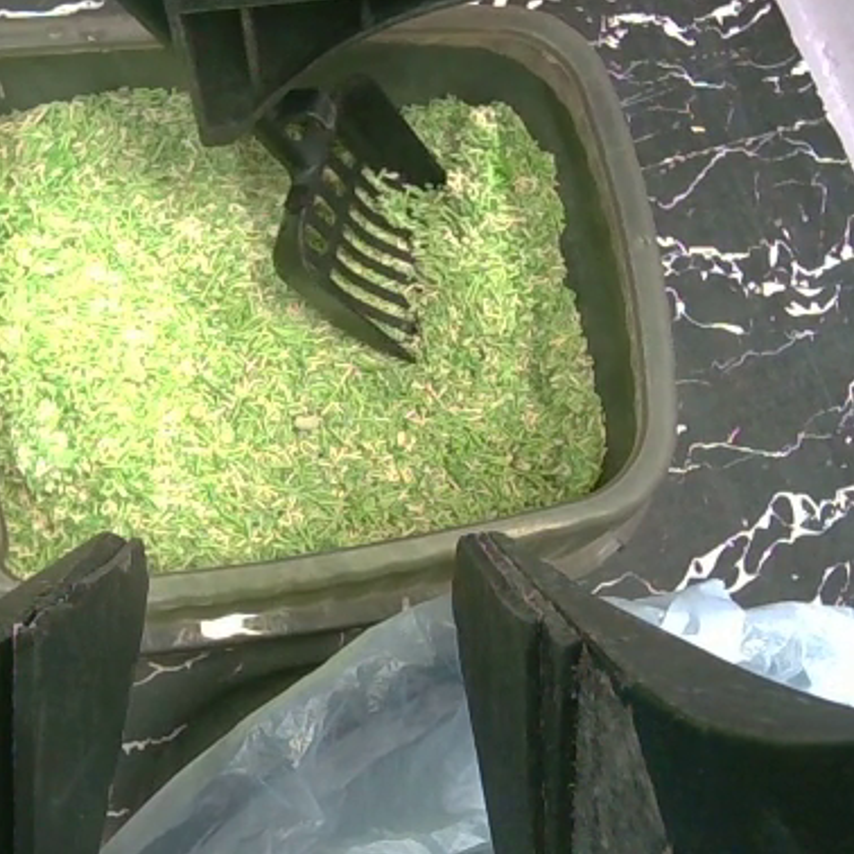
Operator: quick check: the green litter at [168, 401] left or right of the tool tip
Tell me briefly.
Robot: Left, that's it.
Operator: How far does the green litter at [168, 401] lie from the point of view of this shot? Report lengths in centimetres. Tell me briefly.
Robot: It's 40.5 centimetres away.
